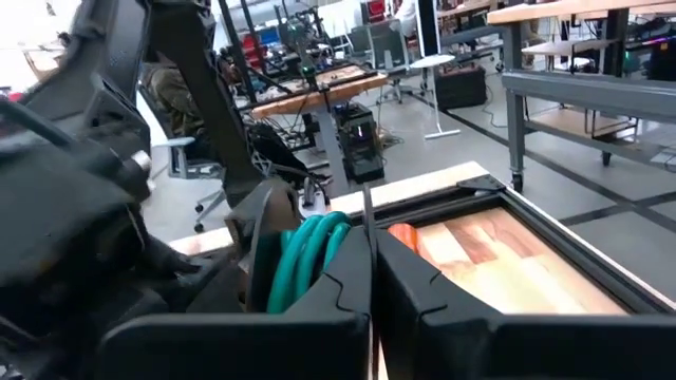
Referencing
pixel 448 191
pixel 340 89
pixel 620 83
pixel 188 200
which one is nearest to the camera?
pixel 448 191

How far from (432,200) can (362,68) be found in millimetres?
2028

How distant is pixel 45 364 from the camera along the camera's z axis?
0.411ft

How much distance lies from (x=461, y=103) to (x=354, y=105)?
170.7 centimetres

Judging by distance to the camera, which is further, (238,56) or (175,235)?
(175,235)

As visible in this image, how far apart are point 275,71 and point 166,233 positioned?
5.387 ft

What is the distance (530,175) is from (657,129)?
0.898 meters

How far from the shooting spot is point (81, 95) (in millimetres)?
217

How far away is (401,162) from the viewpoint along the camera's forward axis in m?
2.934

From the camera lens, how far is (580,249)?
15.75 inches

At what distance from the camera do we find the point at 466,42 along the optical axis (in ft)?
16.282

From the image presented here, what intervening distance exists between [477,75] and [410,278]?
13.432ft

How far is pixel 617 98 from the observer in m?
1.185

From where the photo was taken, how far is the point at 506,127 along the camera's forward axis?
3.066m

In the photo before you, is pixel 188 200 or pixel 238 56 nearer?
pixel 238 56

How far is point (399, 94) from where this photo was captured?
4866 millimetres

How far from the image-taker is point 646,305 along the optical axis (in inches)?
12.48

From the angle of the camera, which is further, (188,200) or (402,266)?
(188,200)

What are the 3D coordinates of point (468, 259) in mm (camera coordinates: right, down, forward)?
(177, 96, 456)

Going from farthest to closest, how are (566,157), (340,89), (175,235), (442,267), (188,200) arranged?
(188,200), (175,235), (566,157), (340,89), (442,267)

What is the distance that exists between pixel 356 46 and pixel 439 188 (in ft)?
14.727

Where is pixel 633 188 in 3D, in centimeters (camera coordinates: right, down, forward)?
(160.6, 0.6, 183.1)

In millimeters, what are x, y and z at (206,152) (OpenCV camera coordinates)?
(-950, -256, 2502)
